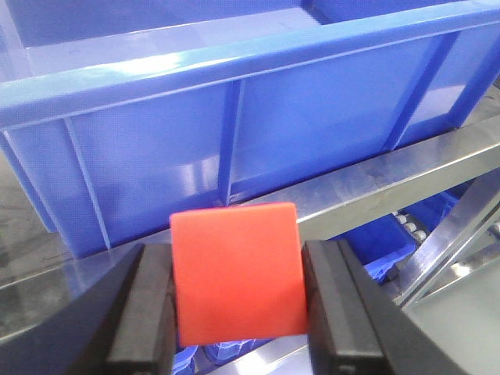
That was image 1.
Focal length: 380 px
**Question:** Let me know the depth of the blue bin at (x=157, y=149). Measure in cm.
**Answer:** 25.6 cm

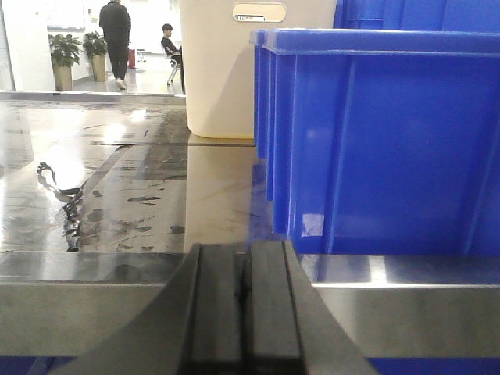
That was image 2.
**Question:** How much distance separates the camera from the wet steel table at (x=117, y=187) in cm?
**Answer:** 43.5 cm

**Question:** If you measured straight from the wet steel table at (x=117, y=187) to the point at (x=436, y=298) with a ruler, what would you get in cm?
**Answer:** 33.0 cm

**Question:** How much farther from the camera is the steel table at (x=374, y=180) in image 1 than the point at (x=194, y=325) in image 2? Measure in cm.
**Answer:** 28.7 cm

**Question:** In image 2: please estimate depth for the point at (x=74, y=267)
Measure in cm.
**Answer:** 25.8 cm

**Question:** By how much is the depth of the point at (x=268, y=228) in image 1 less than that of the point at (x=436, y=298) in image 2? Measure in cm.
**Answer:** 14.2 cm

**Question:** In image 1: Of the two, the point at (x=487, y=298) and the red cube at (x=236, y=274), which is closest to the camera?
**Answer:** the red cube at (x=236, y=274)

